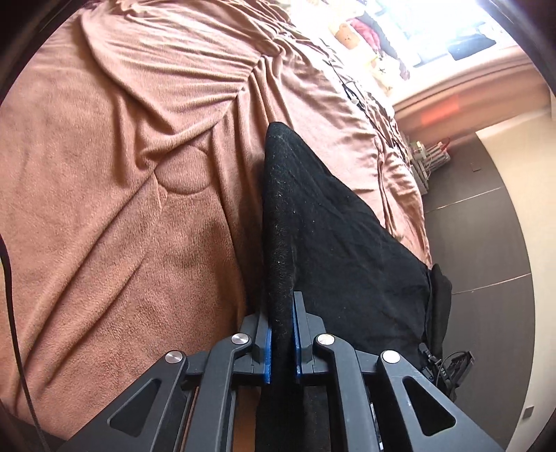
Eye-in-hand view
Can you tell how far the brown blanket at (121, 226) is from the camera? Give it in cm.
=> 11.8 cm
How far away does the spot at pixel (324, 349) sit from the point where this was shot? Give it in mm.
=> 72 mm
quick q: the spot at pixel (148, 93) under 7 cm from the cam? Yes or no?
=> No
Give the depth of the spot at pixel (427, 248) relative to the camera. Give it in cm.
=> 66.3 cm
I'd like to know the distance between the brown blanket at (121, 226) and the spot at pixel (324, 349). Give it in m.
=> 0.143 m
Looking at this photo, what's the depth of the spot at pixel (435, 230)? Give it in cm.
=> 134.1 cm
